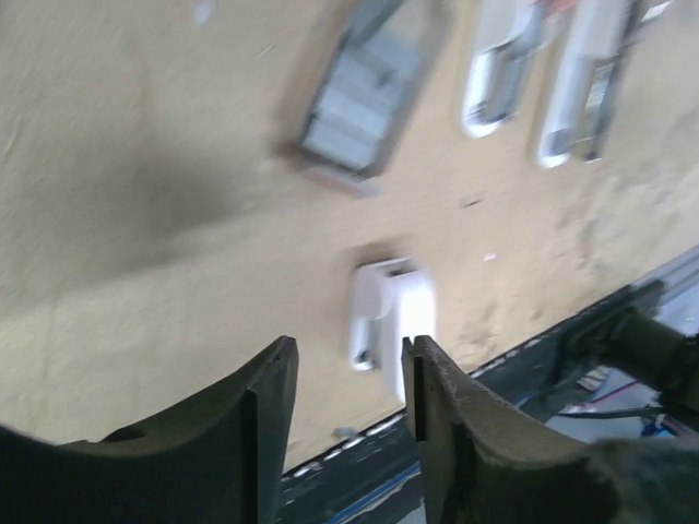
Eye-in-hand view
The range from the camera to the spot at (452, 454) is 0.086 meters.
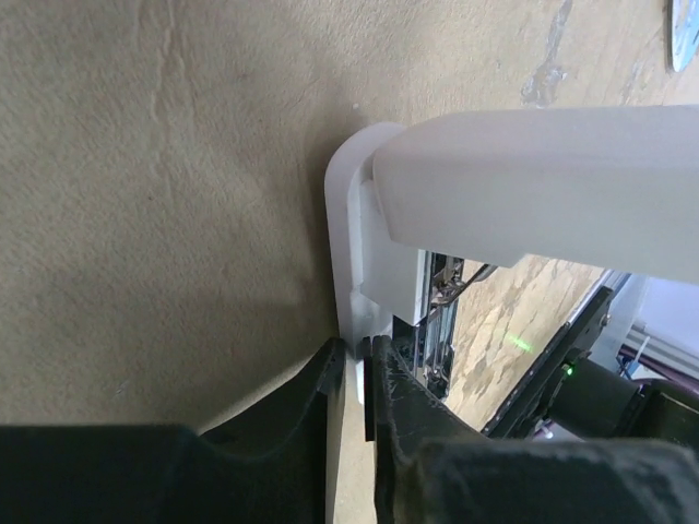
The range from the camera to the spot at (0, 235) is 0.079 meters.
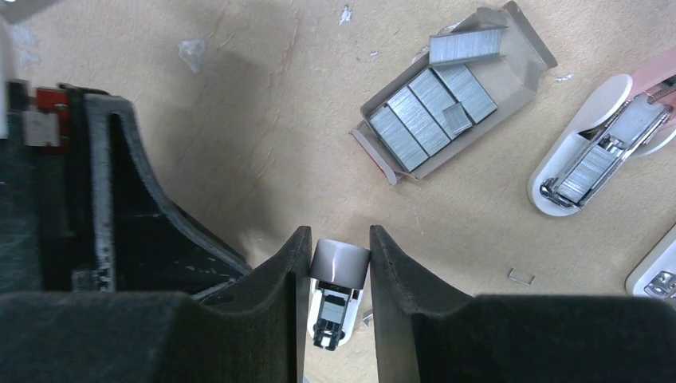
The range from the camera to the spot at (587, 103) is 0.158 meters.
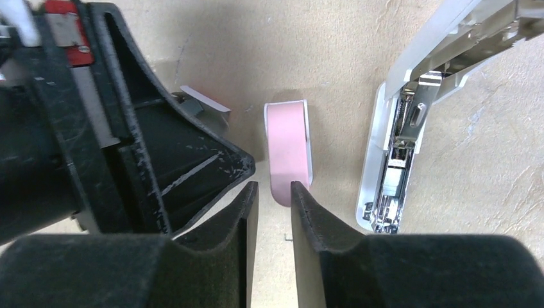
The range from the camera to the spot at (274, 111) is 0.166 meters.
